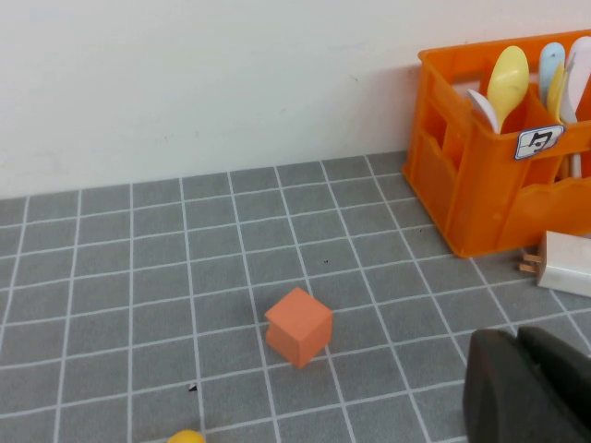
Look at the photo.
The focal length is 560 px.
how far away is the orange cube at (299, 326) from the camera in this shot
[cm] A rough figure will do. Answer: That's 41 centimeters.
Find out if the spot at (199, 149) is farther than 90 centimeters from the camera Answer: No
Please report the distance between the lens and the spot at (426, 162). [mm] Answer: It's roughly 533 millimeters from the lens.
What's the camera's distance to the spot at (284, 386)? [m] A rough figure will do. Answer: About 0.42 meters.
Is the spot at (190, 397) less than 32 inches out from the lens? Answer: Yes
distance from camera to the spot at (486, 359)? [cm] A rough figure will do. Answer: Approximately 10 centimeters.
